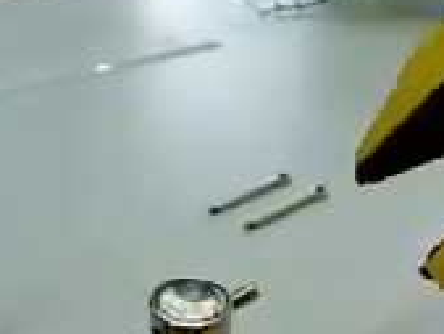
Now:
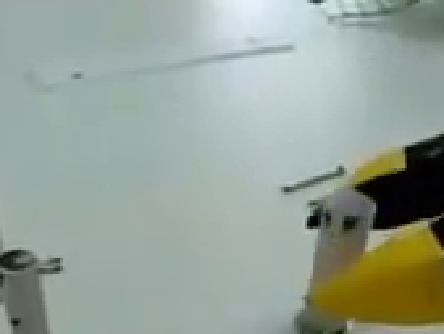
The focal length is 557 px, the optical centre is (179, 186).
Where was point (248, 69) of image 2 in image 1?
[169, 71]
